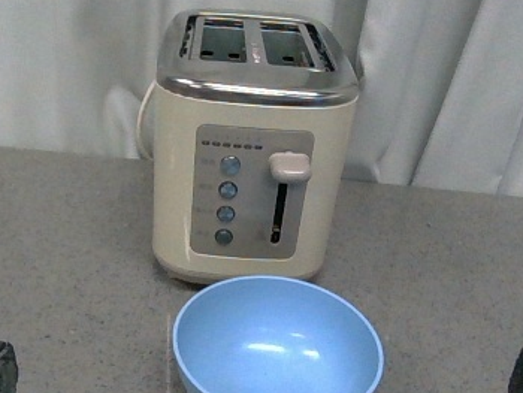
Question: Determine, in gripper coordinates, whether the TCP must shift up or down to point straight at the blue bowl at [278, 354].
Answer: down

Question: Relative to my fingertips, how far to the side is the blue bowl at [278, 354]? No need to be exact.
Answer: right 5 centimetres

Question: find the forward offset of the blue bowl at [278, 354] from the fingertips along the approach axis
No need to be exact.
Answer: 26 centimetres

